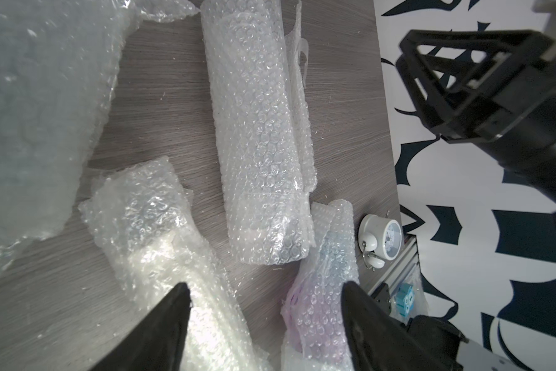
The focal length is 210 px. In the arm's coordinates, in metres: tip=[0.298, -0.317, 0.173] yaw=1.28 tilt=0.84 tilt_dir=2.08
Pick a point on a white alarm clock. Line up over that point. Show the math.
White alarm clock: pixel (380, 231)
Where the gripper would land: (189, 250)
Offset right in the image ~ 0.366 m
Offset up in the image ~ -0.020 m (measured in the arm's xy plane; from this camera angle, the point appears above the landing spot)
Image right, in the arm's axes = (cos(yaw), sin(yaw)) = (cos(1.28), sin(1.28)) = (0.287, 0.958)
Image up, in the arm's axes = (-sin(yaw), cos(yaw)) = (-0.958, 0.287)
Move = offset right * image right + offset up * image up = 0.366 * (0.287, 0.958) + (-0.020) * (-0.958, 0.287) = (0.124, 0.345) m
Goal = tip + move = (0.298, -0.317) + (0.124, 0.345) = (0.422, 0.028) m
Length of the move = sqrt(0.124**2 + 0.345**2) = 0.367 m
Lined up before moving (within 0.02 m)? 0.367 >= 0.02, so no
